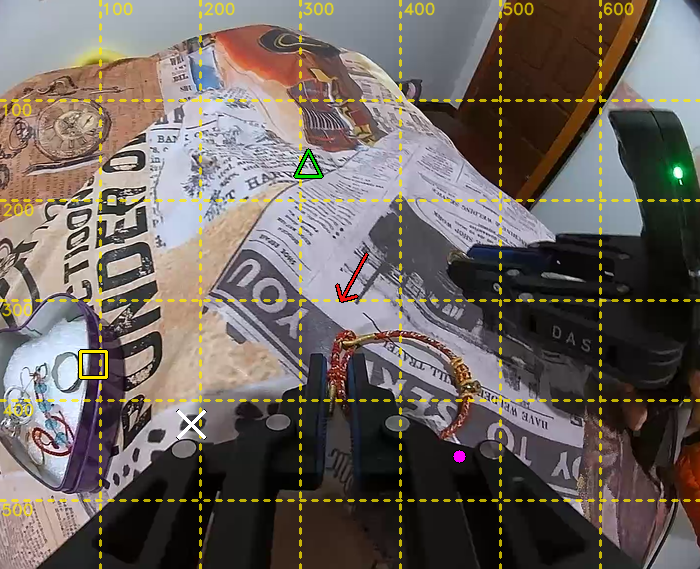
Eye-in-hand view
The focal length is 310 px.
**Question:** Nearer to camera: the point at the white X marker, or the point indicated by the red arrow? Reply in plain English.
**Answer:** The point at the white X marker and the point indicated by the red arrow differ in depth, and the closer of them is the point at the white X marker.

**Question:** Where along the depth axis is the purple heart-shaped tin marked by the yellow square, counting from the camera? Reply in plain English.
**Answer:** The depth of the purple heart-shaped tin marked by the yellow square is 100 mm.

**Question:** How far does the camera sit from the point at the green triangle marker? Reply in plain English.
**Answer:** From the look of it, the point at the green triangle marker is 213 mm from the camera.

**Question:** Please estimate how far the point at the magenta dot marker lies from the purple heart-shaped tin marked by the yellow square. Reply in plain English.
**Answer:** The Euclidean distance from the point at the magenta dot marker to the purple heart-shaped tin marked by the yellow square measures 151 mm.

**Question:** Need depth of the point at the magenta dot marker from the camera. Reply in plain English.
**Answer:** In camera coordinates, the point at the magenta dot marker has a depth of 69 mm.

